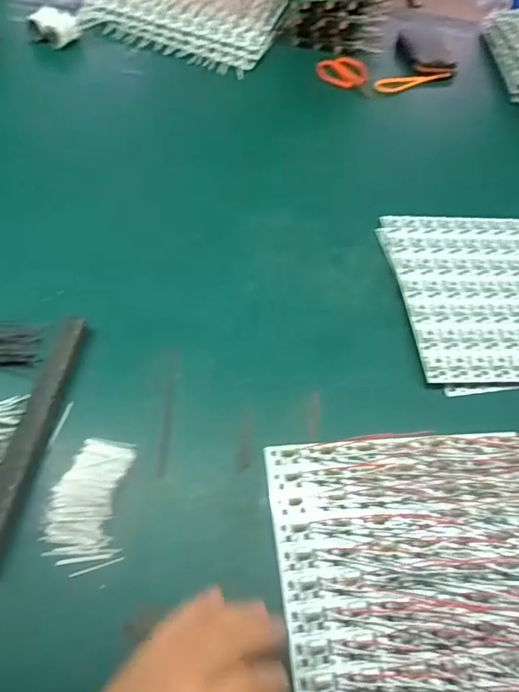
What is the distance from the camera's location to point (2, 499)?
1.311 ft

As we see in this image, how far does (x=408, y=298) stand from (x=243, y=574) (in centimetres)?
34.3

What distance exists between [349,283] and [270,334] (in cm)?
11.2

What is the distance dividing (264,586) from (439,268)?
0.407 metres

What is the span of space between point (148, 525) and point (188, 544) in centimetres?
3.6

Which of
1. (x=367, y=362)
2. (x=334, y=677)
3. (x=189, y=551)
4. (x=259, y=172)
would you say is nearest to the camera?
(x=334, y=677)

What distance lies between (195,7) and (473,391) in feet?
2.613

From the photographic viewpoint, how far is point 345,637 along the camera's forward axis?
374 millimetres

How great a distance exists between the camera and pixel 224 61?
86.8 cm

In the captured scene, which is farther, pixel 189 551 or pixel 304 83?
pixel 304 83

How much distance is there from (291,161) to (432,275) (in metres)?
0.313

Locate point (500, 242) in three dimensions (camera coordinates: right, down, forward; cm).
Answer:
(29.6, -12.5, 65.0)

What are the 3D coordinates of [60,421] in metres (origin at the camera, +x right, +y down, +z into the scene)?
(-0.178, 0.069, 0.457)

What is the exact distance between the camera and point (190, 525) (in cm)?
41.8

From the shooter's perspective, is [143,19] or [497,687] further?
[143,19]

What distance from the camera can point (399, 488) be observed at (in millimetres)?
448

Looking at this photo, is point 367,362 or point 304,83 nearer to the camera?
point 367,362

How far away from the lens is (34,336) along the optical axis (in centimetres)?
50.9

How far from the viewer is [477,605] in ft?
1.290

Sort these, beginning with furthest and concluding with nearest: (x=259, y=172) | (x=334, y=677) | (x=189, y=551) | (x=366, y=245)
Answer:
1. (x=259, y=172)
2. (x=366, y=245)
3. (x=189, y=551)
4. (x=334, y=677)

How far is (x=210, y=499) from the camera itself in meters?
0.431

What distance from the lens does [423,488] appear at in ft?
1.474

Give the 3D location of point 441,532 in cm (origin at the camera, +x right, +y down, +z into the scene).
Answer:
(15.3, 15.9, 42.7)
